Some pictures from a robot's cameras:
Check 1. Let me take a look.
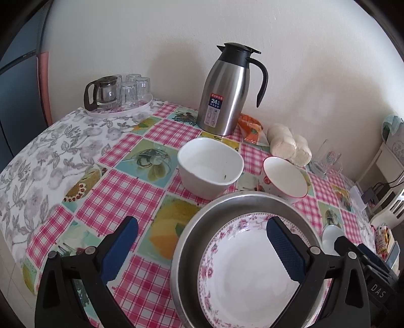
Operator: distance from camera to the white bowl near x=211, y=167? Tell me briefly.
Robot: It's about 33.0 cm away.
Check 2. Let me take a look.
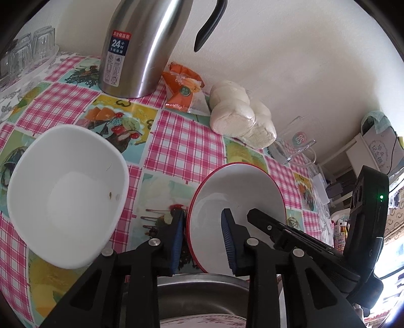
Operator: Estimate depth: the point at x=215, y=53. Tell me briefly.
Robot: It's about 28.9 cm away.
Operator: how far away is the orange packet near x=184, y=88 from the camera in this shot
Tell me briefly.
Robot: 23.8 cm or so.
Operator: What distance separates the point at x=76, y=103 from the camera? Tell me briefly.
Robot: It's 16.9 cm away.
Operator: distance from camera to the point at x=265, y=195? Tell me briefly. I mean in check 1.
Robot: Close to 22.3 cm.
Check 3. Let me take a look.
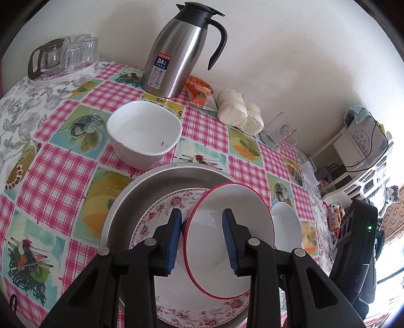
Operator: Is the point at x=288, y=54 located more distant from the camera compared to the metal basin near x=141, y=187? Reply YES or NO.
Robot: YES.
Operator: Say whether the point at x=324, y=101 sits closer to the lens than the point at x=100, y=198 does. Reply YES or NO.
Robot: NO.
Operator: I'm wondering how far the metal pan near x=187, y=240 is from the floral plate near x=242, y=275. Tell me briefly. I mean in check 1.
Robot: Around 9.4 cm, point to point.
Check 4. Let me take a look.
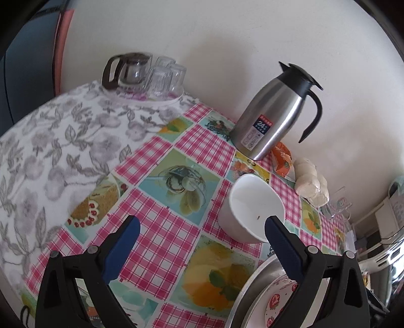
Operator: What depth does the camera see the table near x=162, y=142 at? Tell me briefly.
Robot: 30.7 cm.
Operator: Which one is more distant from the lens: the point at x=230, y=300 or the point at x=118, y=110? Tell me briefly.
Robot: The point at x=118, y=110 is more distant.
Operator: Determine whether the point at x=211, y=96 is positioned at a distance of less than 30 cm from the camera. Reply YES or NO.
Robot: NO.
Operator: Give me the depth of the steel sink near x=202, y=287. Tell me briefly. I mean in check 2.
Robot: The depth is 10.0 cm.
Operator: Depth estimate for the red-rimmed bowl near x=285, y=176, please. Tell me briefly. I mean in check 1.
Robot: 32.2 cm.
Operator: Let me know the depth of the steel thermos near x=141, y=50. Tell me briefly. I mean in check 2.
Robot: The depth is 16.0 cm.
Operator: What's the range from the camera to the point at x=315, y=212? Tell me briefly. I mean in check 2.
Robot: The camera is 36.8 cm from the point at x=315, y=212.
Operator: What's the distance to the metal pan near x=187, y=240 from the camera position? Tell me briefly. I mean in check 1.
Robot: Looks like 15.5 cm.
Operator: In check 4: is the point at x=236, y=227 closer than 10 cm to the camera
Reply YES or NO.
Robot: NO.
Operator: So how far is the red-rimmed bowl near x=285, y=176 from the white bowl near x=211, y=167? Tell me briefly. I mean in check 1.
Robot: Roughly 17.6 cm in a straight line.
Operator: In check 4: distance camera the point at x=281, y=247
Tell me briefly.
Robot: 8.0 cm or so.
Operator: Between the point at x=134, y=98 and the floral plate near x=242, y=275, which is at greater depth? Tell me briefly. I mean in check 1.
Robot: It's the point at x=134, y=98.
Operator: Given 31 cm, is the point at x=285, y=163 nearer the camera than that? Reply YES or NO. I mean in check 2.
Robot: NO.
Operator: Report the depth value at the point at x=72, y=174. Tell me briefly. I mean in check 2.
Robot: Its depth is about 13.2 cm.
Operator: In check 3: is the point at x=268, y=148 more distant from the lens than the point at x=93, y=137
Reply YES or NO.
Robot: YES.
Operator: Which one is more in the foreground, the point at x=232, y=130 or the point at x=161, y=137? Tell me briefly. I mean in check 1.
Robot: The closer one is the point at x=161, y=137.
